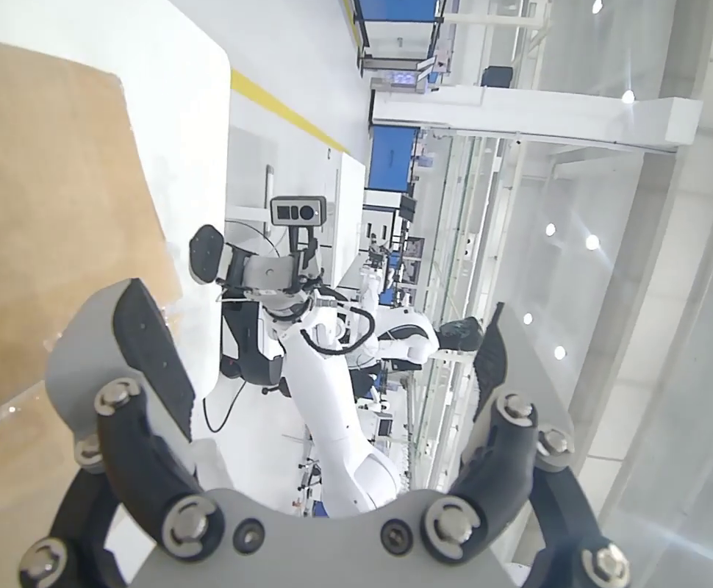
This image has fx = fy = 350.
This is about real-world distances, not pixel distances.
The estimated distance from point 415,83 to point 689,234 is 4.62 metres.
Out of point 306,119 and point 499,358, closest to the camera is point 499,358.
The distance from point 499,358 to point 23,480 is 0.19 metres.
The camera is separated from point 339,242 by 1.59 metres.
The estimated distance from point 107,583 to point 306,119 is 3.41 metres.
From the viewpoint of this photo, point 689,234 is 5.12 metres away.
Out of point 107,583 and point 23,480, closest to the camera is point 107,583.
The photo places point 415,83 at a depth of 5.60 metres.
